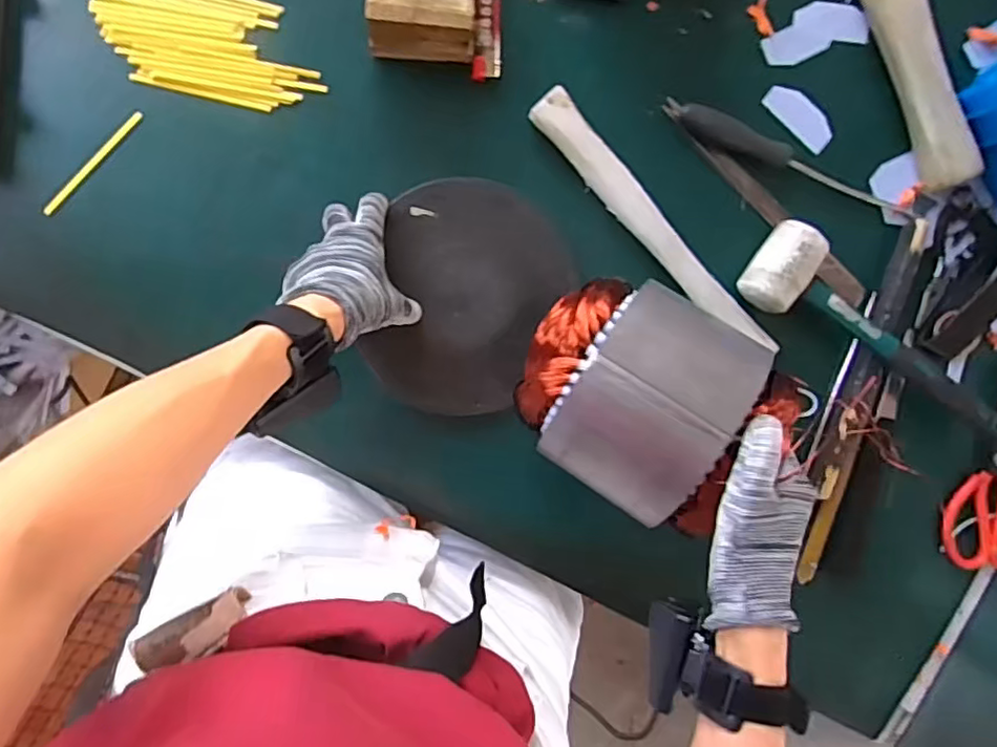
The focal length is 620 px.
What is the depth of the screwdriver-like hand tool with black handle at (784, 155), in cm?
55.4
